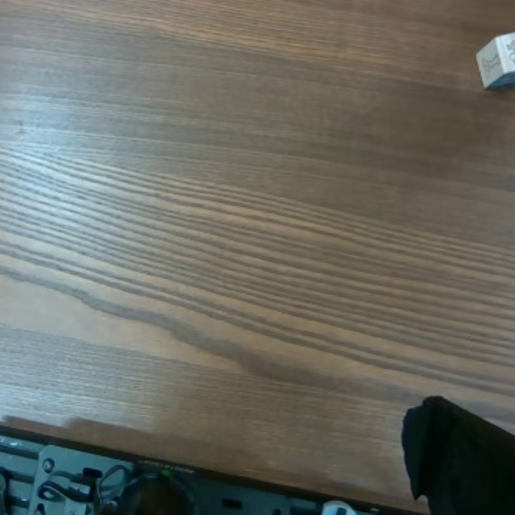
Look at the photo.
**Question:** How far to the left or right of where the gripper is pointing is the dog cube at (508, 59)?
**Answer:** 0.244 metres to the right

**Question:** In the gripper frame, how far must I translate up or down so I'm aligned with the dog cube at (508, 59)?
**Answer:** 0.054 metres up

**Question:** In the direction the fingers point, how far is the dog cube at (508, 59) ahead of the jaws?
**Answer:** 0.322 metres

